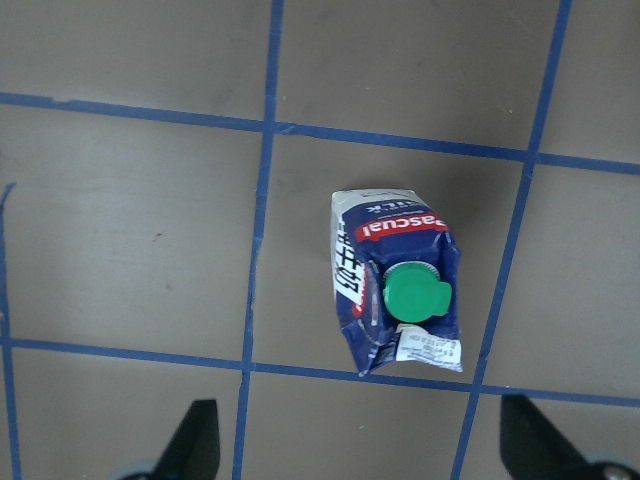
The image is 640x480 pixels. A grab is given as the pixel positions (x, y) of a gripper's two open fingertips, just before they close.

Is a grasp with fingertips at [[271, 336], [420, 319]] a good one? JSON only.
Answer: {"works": false, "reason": "finger_hits_object"}

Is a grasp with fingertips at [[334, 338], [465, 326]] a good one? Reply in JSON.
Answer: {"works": true}

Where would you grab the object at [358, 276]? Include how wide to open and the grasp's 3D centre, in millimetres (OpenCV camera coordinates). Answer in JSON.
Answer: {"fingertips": [[330, 290], [483, 311]], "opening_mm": 90, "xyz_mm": [49, 35, 269]}

